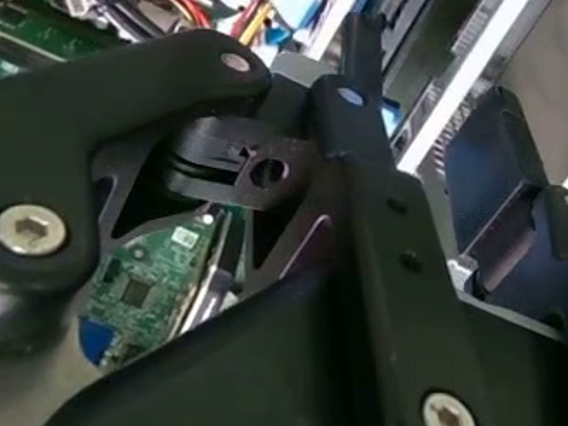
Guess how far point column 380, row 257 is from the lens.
82 mm.
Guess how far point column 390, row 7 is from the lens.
176 mm.
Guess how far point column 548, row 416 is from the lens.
81 mm.
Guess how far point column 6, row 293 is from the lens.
67 mm.
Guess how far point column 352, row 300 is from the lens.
80 mm.
